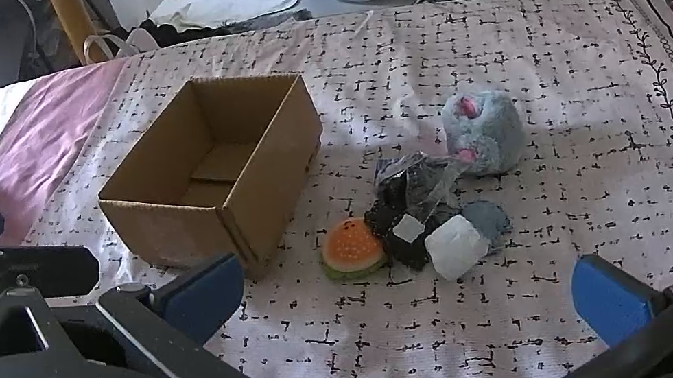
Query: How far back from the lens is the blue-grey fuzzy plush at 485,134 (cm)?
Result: 48.5 centimeters
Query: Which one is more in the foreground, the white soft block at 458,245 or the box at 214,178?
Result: The white soft block
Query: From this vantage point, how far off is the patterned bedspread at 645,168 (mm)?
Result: 482 millimeters
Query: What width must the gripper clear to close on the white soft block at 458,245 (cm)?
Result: 4.5 centimeters
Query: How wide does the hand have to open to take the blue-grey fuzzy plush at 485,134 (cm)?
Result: 8.0 centimeters
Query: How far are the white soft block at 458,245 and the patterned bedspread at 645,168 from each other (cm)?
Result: 22.4 centimeters
